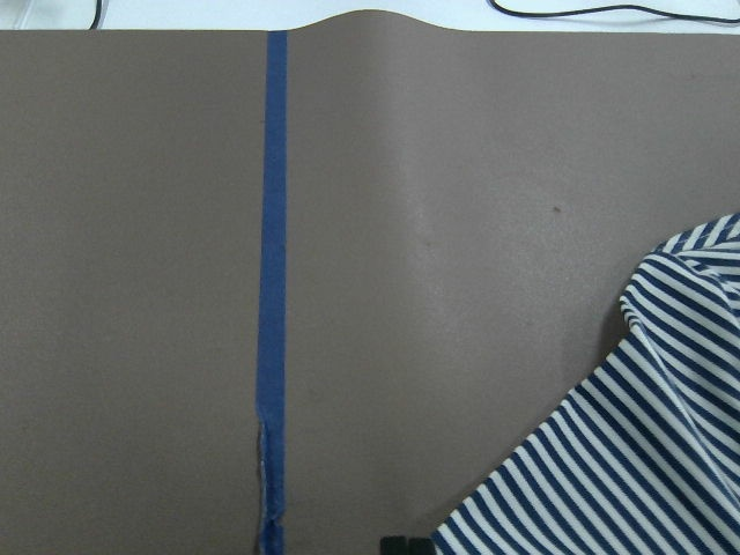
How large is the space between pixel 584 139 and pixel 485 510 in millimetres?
176

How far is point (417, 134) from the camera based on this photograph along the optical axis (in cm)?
25.1

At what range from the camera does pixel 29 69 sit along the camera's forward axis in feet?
0.846

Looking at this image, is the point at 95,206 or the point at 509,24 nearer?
the point at 95,206

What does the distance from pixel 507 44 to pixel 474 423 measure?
203mm

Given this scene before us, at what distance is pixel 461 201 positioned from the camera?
0.767ft

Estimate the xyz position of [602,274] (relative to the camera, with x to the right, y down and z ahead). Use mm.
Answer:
(96, -2, 221)

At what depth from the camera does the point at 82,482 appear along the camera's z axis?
17.3cm

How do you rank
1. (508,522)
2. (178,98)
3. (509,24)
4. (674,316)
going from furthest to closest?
(509,24) → (178,98) → (674,316) → (508,522)

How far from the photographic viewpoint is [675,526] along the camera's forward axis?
17.6 cm

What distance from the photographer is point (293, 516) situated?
0.562ft

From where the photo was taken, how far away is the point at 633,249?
22.8 cm

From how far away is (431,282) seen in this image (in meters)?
0.214

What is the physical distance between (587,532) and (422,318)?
90 millimetres

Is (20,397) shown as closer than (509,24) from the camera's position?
Yes

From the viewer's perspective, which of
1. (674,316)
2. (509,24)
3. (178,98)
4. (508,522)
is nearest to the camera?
(508,522)

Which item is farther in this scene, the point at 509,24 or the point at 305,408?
the point at 509,24

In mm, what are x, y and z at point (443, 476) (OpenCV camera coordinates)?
(24, 66, 180)

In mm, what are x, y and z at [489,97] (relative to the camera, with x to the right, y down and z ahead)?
(59, -90, 265)

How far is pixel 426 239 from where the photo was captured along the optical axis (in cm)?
22.3

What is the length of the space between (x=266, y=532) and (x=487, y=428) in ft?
0.265

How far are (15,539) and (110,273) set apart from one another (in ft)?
0.309

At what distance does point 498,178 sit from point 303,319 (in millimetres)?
109
